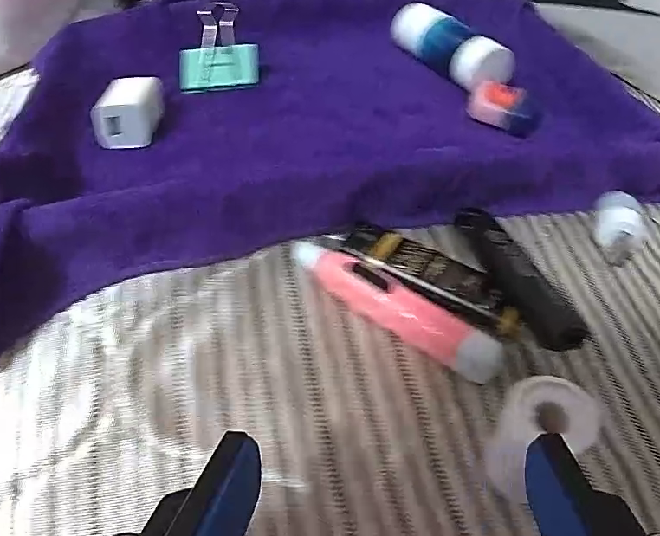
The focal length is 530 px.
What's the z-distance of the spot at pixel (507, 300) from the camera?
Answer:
18.8 centimetres.
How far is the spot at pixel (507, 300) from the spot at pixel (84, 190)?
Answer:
19.8 centimetres.
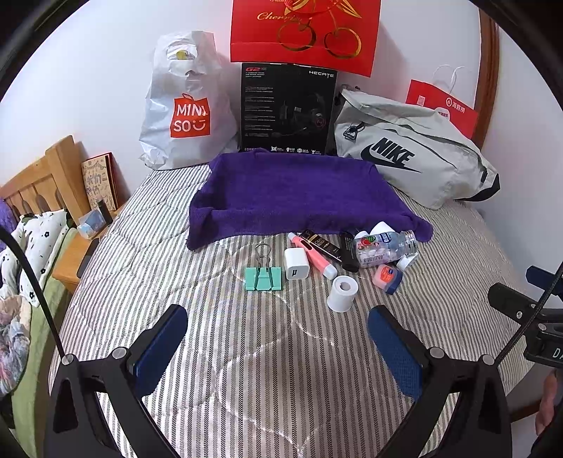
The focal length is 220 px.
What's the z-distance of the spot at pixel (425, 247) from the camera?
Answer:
30.8 centimetres.
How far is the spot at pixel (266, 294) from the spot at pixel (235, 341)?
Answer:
6.7 centimetres.
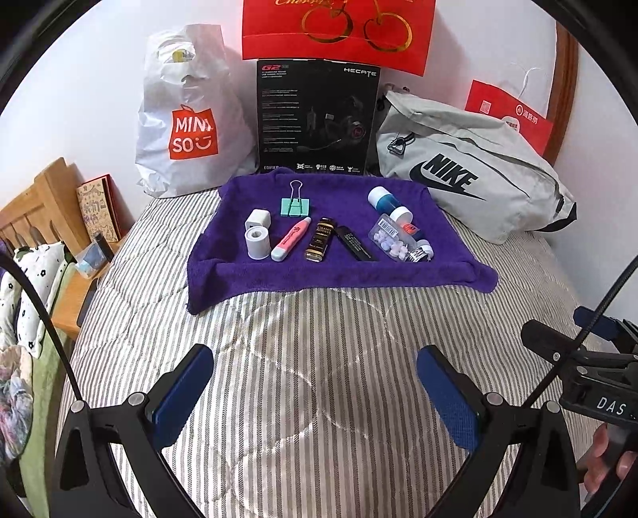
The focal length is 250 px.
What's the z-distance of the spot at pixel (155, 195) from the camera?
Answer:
38.5 centimetres.
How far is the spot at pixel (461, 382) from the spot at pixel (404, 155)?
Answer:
43.0 centimetres.
